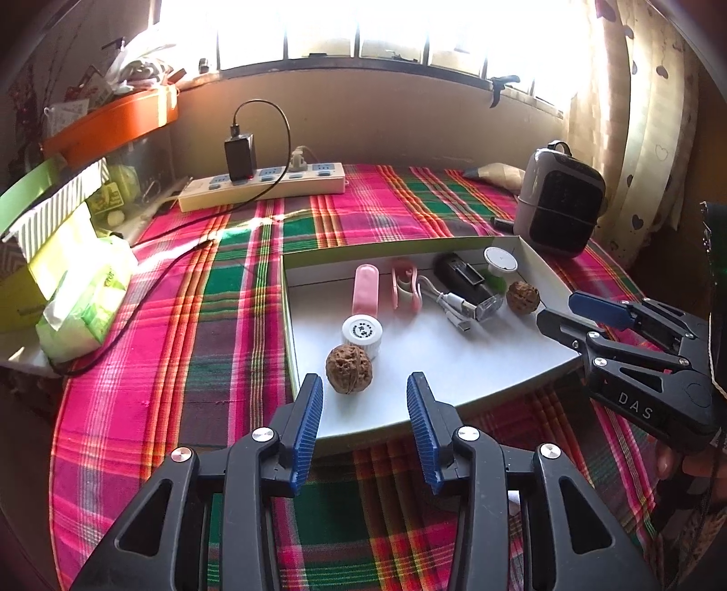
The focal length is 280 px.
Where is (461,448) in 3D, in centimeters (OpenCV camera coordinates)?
(2.9, 4.1, 7.2)

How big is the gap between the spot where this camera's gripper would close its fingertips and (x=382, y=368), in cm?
5.5

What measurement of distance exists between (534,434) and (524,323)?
0.10 metres

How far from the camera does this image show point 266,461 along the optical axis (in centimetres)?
7.0

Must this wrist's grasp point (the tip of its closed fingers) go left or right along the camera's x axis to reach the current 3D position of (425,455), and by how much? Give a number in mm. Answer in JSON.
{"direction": "right", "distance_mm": 20}

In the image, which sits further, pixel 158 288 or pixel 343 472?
pixel 158 288

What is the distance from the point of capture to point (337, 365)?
157mm

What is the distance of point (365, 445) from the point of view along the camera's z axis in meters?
0.14

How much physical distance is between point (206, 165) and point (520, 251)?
0.58 metres

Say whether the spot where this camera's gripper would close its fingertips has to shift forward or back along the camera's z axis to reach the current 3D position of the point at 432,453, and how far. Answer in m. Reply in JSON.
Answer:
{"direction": "back", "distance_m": 0.058}

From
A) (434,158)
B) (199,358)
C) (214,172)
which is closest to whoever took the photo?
(199,358)

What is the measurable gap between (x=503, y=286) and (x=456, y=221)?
0.13 m

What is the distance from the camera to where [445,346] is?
0.654 feet

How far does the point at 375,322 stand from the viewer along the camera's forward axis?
0.19 m

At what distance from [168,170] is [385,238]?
0.48 metres

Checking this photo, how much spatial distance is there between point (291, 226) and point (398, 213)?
0.439 feet

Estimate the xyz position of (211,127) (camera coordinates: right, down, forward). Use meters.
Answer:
(-0.301, -0.360, 0.411)

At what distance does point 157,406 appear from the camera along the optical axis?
0.488ft

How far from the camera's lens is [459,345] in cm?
20.1

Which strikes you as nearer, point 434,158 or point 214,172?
point 214,172

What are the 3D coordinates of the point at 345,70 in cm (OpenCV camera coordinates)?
(-3.4, -45.5, 39.0)

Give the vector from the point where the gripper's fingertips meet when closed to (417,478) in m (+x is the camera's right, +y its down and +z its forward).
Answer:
(0.031, 0.061, 0.005)

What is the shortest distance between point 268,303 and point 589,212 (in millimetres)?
373

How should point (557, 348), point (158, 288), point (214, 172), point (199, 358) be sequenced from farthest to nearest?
point (214, 172) > point (158, 288) > point (557, 348) > point (199, 358)

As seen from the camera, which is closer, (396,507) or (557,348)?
(396,507)

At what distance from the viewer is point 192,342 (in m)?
0.19

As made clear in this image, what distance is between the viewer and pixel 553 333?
0.15m
